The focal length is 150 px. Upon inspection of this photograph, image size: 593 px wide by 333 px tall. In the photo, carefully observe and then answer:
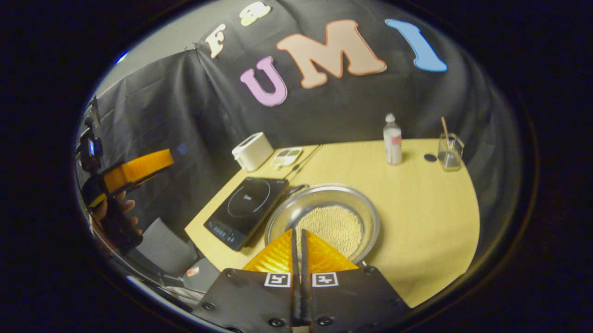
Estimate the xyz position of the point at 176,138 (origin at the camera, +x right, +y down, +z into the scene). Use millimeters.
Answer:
(-792, -233, 709)

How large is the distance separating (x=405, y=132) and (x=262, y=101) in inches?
28.34

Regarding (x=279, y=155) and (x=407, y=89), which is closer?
(x=407, y=89)

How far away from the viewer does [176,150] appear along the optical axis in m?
0.726

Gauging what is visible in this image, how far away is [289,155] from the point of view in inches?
29.55

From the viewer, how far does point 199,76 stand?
2.329ft

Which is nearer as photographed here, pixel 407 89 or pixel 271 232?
pixel 271 232

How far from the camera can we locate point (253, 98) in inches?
28.12

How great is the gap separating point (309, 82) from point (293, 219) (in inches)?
23.54

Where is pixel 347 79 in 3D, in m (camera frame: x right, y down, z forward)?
(0.196, -0.401, 0.451)

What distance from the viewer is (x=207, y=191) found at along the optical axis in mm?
930

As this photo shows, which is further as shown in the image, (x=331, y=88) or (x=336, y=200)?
(x=331, y=88)

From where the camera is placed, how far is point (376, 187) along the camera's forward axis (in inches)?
15.57

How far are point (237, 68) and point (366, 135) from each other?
808mm

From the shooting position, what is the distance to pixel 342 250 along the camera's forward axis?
25.3cm

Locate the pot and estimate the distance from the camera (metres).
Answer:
(324, 222), 0.329 metres

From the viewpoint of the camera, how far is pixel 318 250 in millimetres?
98

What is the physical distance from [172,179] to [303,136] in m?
0.900
